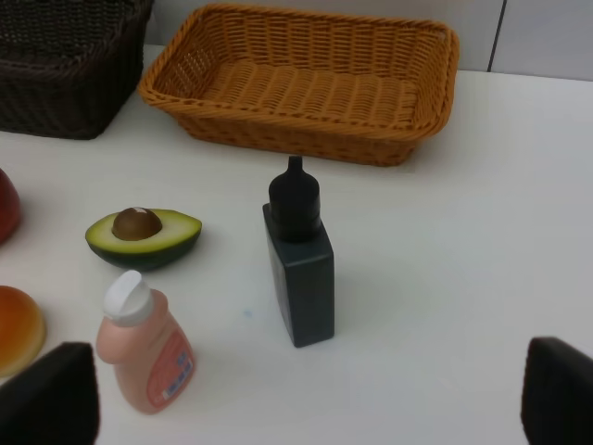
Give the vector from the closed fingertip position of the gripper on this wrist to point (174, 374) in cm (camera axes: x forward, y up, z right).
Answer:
(25.9, -6.9, -8.6)

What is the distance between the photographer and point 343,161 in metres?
0.553

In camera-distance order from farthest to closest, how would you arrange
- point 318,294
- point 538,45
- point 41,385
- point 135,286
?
1. point 538,45
2. point 318,294
3. point 135,286
4. point 41,385

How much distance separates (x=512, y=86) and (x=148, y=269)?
0.440m

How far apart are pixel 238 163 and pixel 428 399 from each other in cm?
29.4

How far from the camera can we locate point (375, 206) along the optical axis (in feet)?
1.678

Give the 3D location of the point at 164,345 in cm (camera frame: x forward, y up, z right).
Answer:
(35.8, -7.6, -8.4)

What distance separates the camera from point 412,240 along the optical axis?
18.97 inches

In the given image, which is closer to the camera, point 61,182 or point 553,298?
point 553,298

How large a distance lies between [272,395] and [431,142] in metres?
0.309

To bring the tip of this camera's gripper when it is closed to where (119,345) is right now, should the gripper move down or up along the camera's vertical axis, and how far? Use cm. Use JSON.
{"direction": "down", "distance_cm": 4.0}

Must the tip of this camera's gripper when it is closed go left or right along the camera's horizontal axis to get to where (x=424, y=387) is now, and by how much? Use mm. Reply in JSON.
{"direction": "right", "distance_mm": 85}

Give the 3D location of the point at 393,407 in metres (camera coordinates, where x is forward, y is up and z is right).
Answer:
(0.383, -0.123, 0.067)

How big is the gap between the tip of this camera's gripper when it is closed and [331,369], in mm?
295

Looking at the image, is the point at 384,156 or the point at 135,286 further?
the point at 384,156

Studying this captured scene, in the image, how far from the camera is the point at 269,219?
0.362 m

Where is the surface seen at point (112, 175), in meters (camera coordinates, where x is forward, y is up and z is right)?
(0.561, 0.050, -0.183)

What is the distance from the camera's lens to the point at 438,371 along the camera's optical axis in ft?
1.308

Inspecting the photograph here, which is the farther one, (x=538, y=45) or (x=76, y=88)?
(x=538, y=45)

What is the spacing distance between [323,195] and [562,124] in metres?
0.261

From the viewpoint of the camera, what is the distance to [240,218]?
512mm

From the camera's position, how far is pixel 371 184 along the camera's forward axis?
0.532 metres

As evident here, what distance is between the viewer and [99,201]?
53.8cm

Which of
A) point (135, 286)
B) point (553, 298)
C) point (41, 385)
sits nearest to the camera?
point (41, 385)

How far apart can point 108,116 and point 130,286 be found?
33.3 cm

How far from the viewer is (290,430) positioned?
37.7 cm

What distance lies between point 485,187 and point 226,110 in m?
0.249
